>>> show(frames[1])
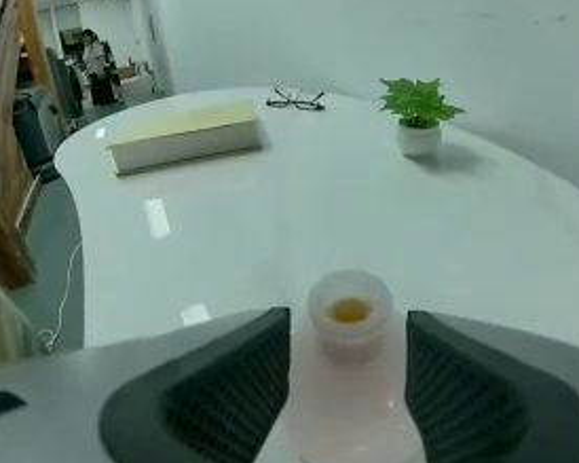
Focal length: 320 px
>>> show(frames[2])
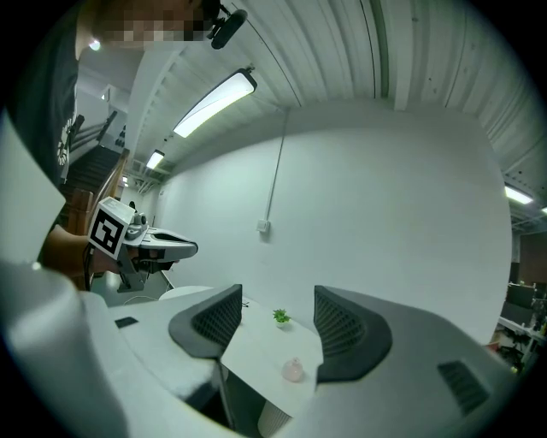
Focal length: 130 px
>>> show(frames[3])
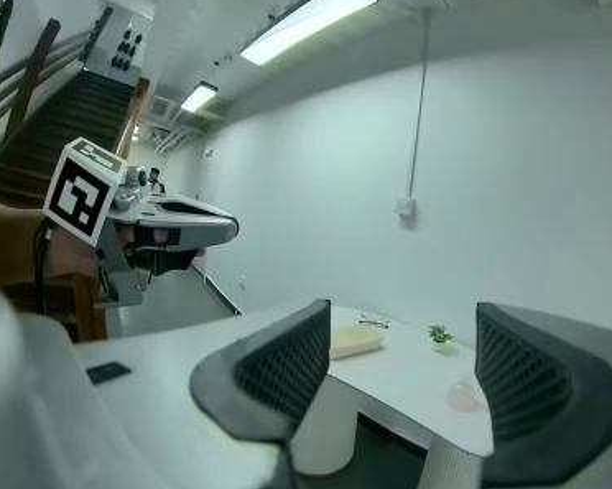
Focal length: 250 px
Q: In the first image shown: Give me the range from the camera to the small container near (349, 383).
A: The camera is 19 cm from the small container near (349, 383).
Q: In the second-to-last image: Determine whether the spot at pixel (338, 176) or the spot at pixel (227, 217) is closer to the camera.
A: The spot at pixel (338, 176) is closer.
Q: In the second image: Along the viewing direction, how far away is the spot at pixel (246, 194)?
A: About 119 cm from the camera.
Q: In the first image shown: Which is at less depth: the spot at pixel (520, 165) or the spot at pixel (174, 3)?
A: It's the spot at pixel (520, 165).
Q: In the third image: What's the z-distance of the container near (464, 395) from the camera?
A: Approximately 65 cm.
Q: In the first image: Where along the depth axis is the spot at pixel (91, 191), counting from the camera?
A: Maybe 42 cm.
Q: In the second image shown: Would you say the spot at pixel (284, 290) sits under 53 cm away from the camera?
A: no
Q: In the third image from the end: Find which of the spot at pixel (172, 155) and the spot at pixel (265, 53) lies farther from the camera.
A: The spot at pixel (265, 53), it's more distant.
